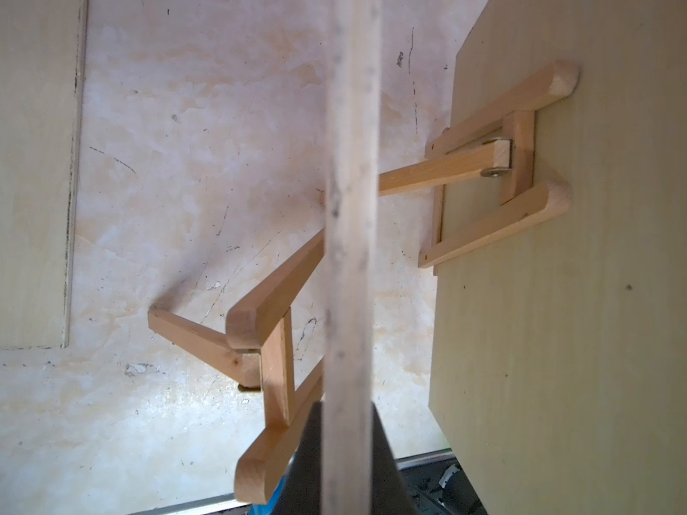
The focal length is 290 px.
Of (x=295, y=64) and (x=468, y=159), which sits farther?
(x=295, y=64)

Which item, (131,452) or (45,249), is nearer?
(45,249)

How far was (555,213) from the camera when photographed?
158mm

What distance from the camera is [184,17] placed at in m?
0.329

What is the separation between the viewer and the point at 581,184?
14.7 cm

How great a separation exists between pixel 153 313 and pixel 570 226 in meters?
0.365

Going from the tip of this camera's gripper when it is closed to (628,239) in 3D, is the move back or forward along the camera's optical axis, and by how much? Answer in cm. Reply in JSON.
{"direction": "forward", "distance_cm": 2.5}

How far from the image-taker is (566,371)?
0.148 meters

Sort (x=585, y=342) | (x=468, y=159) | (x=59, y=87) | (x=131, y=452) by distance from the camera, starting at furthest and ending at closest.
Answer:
(x=131, y=452), (x=59, y=87), (x=468, y=159), (x=585, y=342)

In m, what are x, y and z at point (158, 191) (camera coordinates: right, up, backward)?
(-0.210, 0.070, -0.326)

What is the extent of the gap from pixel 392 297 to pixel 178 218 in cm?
29.6

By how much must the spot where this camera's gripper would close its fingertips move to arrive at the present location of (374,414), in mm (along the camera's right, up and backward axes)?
(10, 7, 11)

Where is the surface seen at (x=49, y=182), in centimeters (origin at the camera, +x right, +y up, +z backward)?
(-30.3, 7.3, -29.3)

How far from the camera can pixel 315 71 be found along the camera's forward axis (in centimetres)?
38.1

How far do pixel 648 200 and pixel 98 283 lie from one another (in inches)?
17.11

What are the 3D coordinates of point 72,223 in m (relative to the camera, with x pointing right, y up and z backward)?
(-0.285, 0.033, -0.301)

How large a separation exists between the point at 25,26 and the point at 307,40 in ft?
0.952

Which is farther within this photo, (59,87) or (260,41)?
(260,41)

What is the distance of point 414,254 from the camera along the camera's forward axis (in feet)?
1.432

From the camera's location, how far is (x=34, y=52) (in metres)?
0.286

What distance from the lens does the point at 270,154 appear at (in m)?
0.365

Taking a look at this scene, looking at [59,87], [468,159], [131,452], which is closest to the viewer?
[468,159]

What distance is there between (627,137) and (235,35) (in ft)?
1.294

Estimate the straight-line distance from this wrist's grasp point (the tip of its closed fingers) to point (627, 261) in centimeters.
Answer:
13.0

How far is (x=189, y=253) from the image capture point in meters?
0.339

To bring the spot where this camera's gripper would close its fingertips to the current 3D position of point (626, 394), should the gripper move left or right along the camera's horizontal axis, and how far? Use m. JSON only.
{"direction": "right", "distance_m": 0.114}

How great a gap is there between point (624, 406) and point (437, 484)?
1.346 feet
